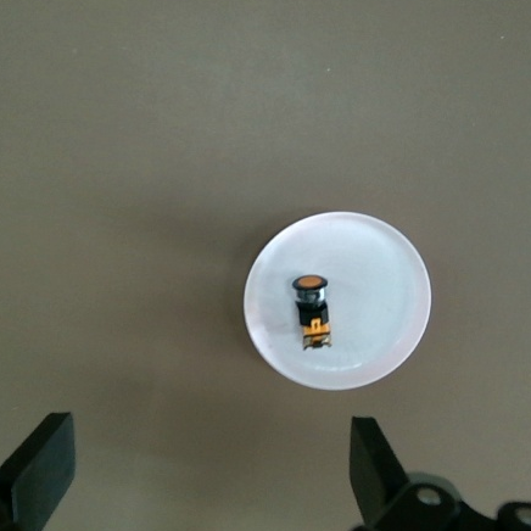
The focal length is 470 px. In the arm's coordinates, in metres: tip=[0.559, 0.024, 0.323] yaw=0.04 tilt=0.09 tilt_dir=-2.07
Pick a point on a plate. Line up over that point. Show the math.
Plate: pixel (380, 275)
Going straight down, the gripper lands at: (248, 253)
Offset right in the picture: about 0.134 m
Offset up in the picture: about -0.022 m
Picture right, in the arm's axes = (cos(yaw), sin(yaw)) = (cos(0.04), sin(0.04)) = (0.999, 0.040)
Picture up, in the arm's axes = (-sin(yaw), cos(yaw)) = (-0.040, 0.999)
Move = offset right * picture right + offset up * picture up = 0.134 * (0.999, 0.040) + (-0.022) * (-0.040, 0.999) = (0.135, -0.017) m
Goal = tip + move = (0.559, 0.024) + (0.135, -0.017) = (0.694, 0.007) m
Distance to move = sqrt(0.135^2 + (-0.017)^2) = 0.136 m
Lined up already (within 0.02 m)? 0.136 >= 0.02, so no
